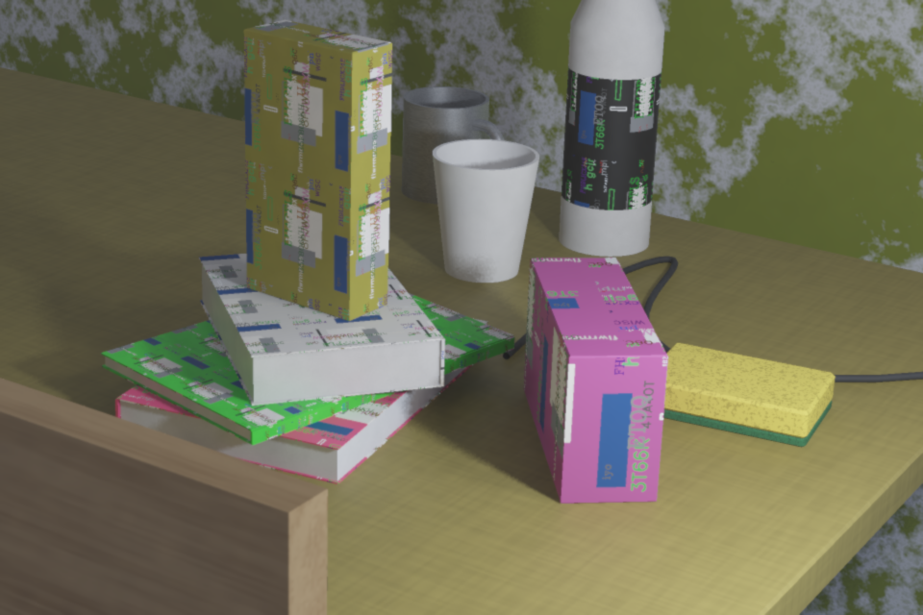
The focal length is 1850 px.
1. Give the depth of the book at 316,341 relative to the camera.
1.16 m
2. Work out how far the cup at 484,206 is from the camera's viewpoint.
1.43 m
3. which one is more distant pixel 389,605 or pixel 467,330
pixel 467,330
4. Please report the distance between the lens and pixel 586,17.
1.47 m
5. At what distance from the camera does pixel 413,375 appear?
1.18 m
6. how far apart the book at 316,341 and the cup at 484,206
0.30 m
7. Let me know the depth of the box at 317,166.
1.17 m
